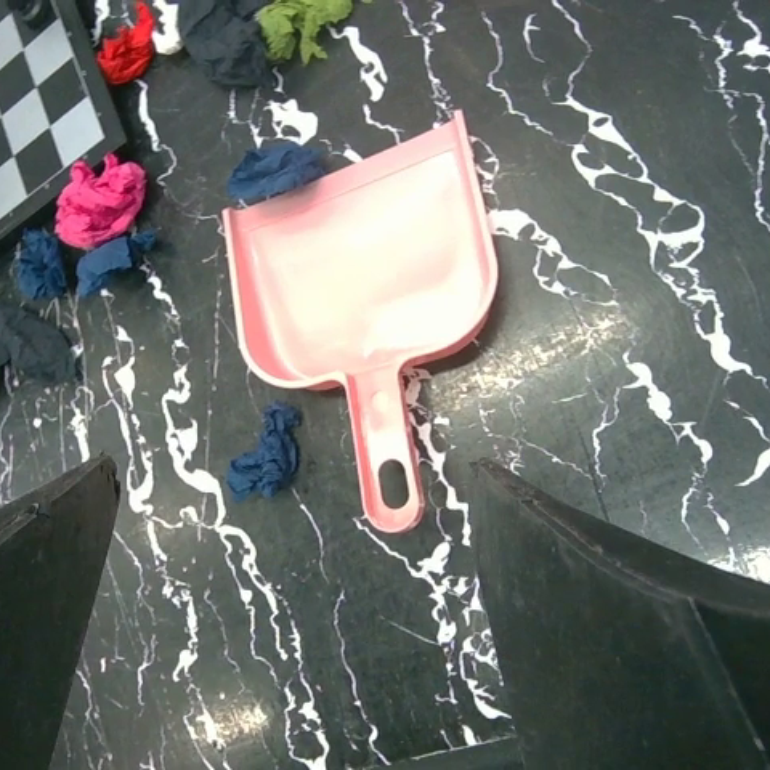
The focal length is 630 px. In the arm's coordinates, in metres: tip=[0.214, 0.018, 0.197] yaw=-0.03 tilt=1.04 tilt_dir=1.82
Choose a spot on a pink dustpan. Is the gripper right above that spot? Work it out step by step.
Pink dustpan: pixel (363, 271)
Spot straight below the gripper: (444, 468)
Gap right in the image ~ -0.041 m
Gap up in the image ~ 0.107 m
Image right, in the arm's axes = (cos(yaw), sin(yaw)) = (cos(-0.03), sin(-0.03)) = (1.000, -0.030)
Image up, in the arm's axes = (-sin(yaw), cos(yaw)) = (0.030, 1.000)
Move = gap right * image right + gap up * image up = -0.041 * (1.000, -0.030) + 0.107 * (0.030, 1.000) = (-0.038, 0.108) m
Goal = tip + move = (0.214, 0.018) + (-0.038, 0.108) = (0.176, 0.126) m
Distance to move = sqrt((-0.038)**2 + 0.108**2) = 0.114 m
Lined up (within 0.02 m)? 0.114 >= 0.02, so no
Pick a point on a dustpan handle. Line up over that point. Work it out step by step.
Dustpan handle: pixel (384, 445)
Spot straight below the gripper: (444, 468)
Gap right in the image ~ -0.022 m
Gap up in the image ~ 0.011 m
Image right, in the arm's axes = (cos(yaw), sin(yaw)) = (cos(-0.03), sin(-0.03)) = (1.000, -0.030)
Image up, in the arm's axes = (-sin(yaw), cos(yaw)) = (0.030, 1.000)
Move = gap right * image right + gap up * image up = -0.022 * (1.000, -0.030) + 0.011 * (0.030, 1.000) = (-0.022, 0.012) m
Goal = tip + move = (0.214, 0.018) + (-0.022, 0.012) = (0.192, 0.030) m
Distance to move = sqrt((-0.022)**2 + 0.012**2) = 0.025 m
Lined up before moving (within 0.02 m)? 0.025 >= 0.02, so no
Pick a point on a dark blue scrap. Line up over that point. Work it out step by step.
Dark blue scrap: pixel (263, 472)
Spot straight below the gripper: (444, 468)
Gap right in the image ~ -0.091 m
Gap up in the image ~ -0.003 m
Image right, in the arm's axes = (cos(yaw), sin(yaw)) = (cos(-0.03), sin(-0.03)) = (1.000, -0.030)
Image up, in the arm's axes = (-sin(yaw), cos(yaw)) = (0.030, 1.000)
Move = gap right * image right + gap up * image up = -0.091 * (1.000, -0.030) + (-0.003) * (0.030, 1.000) = (-0.091, 0.000) m
Goal = tip + move = (0.214, 0.018) + (-0.091, 0.000) = (0.123, 0.018) m
Distance to move = sqrt((-0.091)**2 + 0.000**2) = 0.091 m
Lined up before moving (within 0.02 m)? 0.091 >= 0.02, so no
